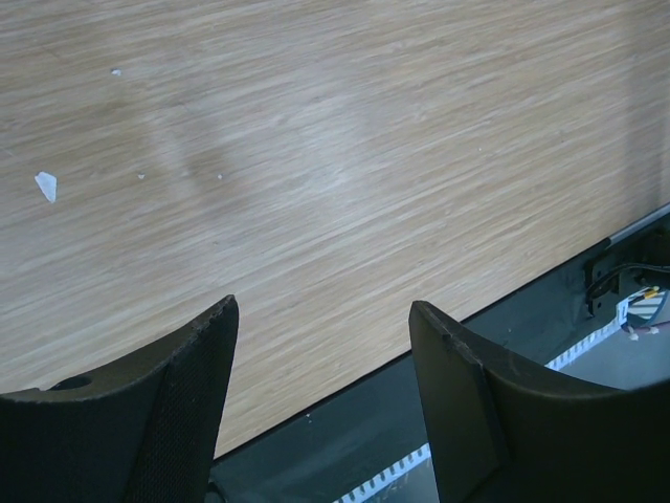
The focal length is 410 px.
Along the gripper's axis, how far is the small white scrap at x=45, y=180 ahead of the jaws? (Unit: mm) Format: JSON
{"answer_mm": 89}
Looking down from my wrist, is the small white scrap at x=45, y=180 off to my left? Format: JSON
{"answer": true}
